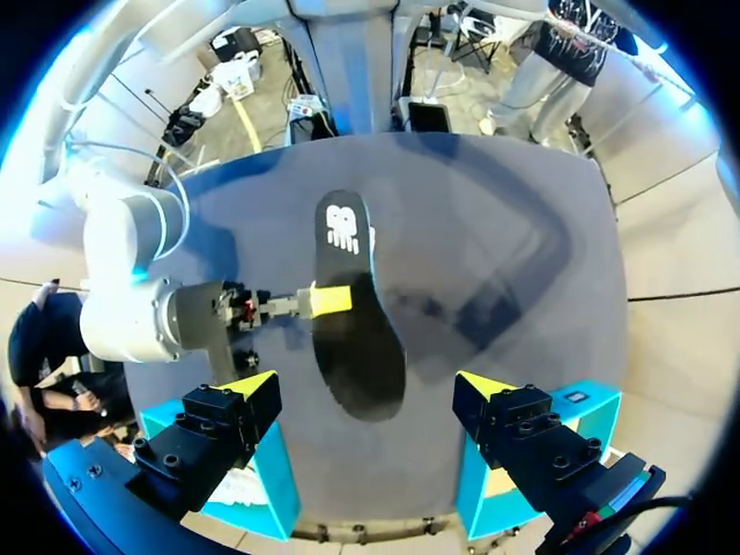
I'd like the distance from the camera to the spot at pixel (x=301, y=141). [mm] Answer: around 1018 millimetres
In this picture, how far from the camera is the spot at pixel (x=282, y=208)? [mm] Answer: around 497 millimetres
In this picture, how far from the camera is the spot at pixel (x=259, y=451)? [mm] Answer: around 344 millimetres
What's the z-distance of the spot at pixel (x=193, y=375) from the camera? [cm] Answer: around 47.8 centimetres
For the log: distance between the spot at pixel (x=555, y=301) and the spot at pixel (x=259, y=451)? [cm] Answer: around 69.5 centimetres
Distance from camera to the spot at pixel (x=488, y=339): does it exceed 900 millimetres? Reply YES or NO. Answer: NO
